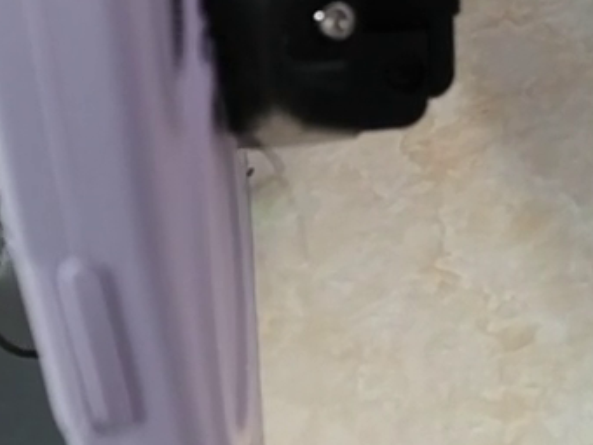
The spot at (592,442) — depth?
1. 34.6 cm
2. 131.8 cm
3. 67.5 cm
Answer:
1
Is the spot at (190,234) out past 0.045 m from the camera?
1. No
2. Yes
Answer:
2
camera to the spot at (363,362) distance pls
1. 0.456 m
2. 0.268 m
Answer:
1
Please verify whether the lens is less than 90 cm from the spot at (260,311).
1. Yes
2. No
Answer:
1
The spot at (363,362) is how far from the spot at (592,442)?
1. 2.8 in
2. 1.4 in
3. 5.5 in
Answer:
3
